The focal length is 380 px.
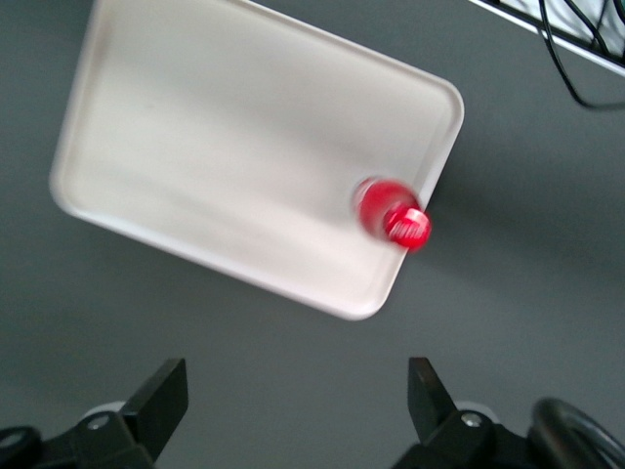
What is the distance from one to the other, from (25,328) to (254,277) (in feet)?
0.894

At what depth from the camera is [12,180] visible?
39.8cm

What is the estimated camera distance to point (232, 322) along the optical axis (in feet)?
1.392

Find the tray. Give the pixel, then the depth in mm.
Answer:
(244,147), 388 mm

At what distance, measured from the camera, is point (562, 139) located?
0.385 metres

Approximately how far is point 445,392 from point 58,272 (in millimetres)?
446

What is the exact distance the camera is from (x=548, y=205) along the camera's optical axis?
1.302 ft

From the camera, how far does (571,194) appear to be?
39.5 centimetres

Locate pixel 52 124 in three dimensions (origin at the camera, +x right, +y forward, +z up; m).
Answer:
(-0.275, 0.387, 0.115)

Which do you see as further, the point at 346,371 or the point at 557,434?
the point at 346,371

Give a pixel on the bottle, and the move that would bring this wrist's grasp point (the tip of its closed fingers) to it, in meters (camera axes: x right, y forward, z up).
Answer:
[390, 210], offset (0.066, 0.137, 0.072)

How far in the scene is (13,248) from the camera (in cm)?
41.1

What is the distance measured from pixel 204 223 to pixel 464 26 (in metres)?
0.329

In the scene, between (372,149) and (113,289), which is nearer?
(372,149)

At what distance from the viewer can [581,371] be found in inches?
16.99

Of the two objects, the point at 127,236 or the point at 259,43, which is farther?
the point at 127,236

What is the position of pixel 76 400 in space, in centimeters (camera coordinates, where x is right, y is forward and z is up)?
(-28.6, 44.3, -19.6)

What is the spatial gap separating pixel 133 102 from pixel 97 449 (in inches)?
14.75

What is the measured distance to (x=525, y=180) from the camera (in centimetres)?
39.2
